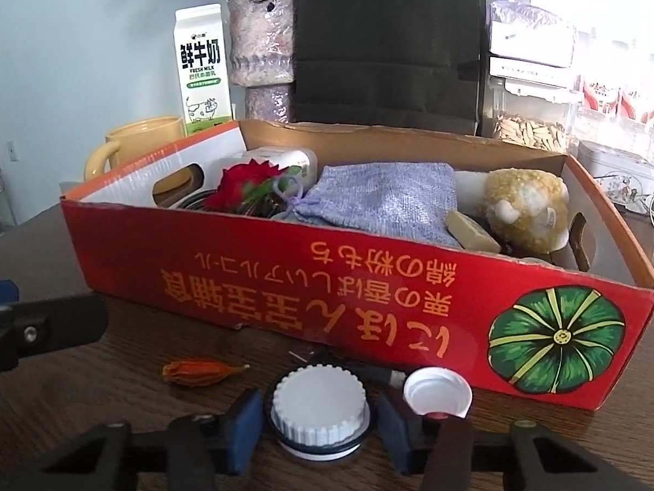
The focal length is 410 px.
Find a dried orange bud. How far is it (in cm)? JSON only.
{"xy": [200, 373], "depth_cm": 18.2}
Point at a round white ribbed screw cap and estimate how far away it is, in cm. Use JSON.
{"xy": [320, 413], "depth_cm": 13.3}
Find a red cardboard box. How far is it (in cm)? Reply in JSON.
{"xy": [347, 302], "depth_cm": 17.4}
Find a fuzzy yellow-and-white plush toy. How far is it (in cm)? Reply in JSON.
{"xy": [524, 209], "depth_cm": 21.5}
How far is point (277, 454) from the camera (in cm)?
15.1
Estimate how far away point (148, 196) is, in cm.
28.6
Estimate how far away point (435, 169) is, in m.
0.278
